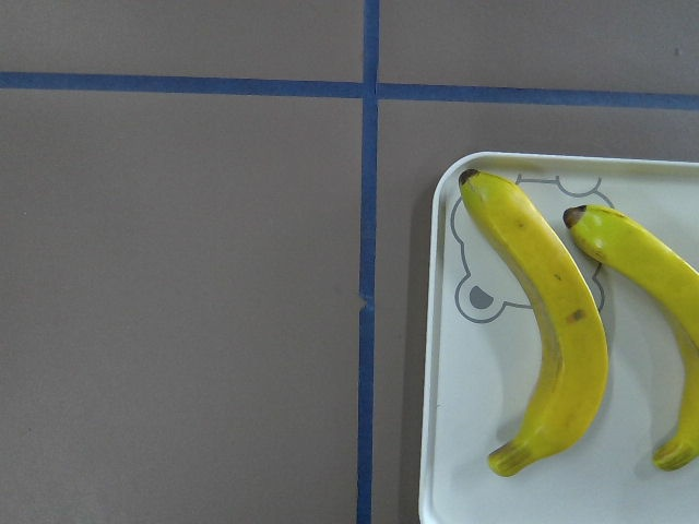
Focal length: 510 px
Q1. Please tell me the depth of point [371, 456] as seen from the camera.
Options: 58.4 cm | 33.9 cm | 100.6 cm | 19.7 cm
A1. 33.9 cm

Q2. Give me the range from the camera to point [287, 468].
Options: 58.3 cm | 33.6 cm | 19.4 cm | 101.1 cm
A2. 33.6 cm

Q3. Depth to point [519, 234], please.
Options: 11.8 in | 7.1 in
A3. 11.8 in

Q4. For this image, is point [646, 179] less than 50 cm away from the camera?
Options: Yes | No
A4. Yes

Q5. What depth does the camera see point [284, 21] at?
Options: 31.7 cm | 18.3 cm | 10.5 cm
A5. 31.7 cm

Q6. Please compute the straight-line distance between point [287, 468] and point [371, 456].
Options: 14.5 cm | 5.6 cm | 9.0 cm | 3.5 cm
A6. 5.6 cm

